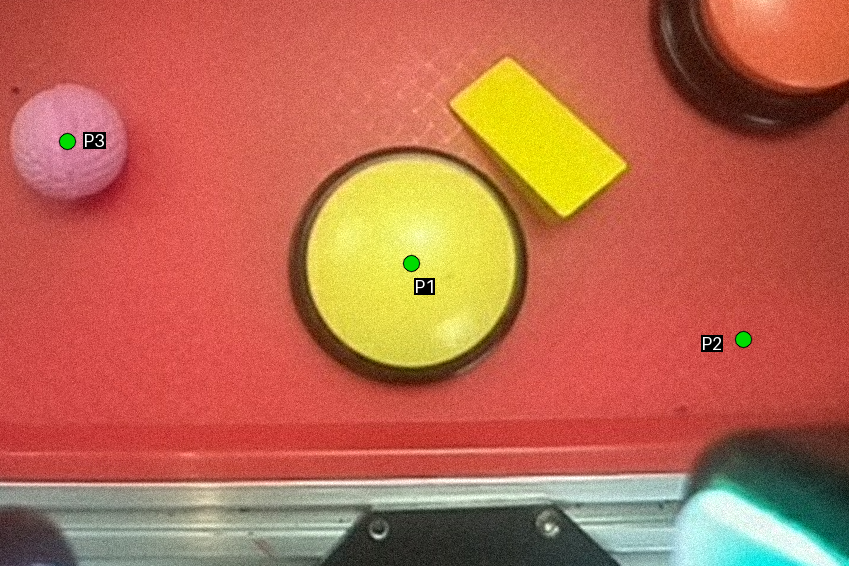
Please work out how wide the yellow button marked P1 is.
Around 8.6 cm across.

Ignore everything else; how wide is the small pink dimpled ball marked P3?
It measures about 4.2 cm.

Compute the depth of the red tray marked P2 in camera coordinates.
That's 31.3 cm.

